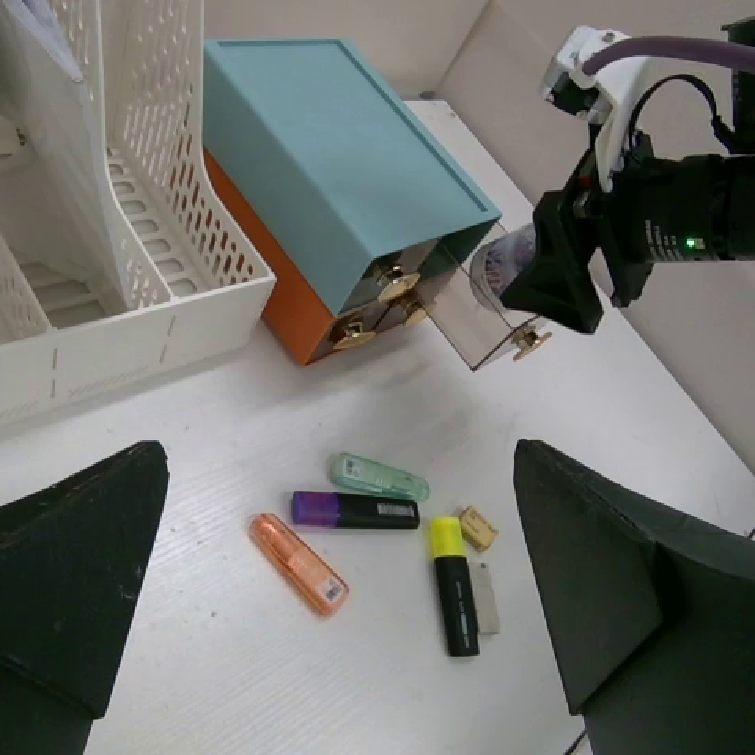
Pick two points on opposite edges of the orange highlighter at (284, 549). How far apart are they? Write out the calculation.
Physical size: about 8.6 cm
Opposite edges: (254, 519), (340, 606)
Size in the image = sqrt((340 - 254)^2 + (606 - 519)^2) = 122 px
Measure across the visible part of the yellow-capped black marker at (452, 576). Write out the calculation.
Physical size: about 10.3 cm
Opposite edges: (444, 518), (465, 657)
Size in the image = sqrt((465 - 444)^2 + (657 - 518)^2) = 141 px
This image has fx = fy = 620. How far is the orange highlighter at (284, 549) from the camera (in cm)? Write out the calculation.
Depth = focal length * physical size / size in the image = 620 * 8.6 / 122 = 43.7 cm
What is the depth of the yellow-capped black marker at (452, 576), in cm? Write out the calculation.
Depth = focal length * physical size / size in the image = 620 * 10.3 / 141 = 45.3 cm
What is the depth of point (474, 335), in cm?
49.2
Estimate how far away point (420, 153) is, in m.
0.523
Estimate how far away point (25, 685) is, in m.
0.087
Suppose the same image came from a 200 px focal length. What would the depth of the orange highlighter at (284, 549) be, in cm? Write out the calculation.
Depth = focal length * physical size / size in the image = 200 * 8.6 / 122 = 14.1 cm
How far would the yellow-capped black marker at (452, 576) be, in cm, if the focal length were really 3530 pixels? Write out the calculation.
Depth = focal length * physical size / size in the image = 3530 * 10.3 / 141 = 257.9 cm
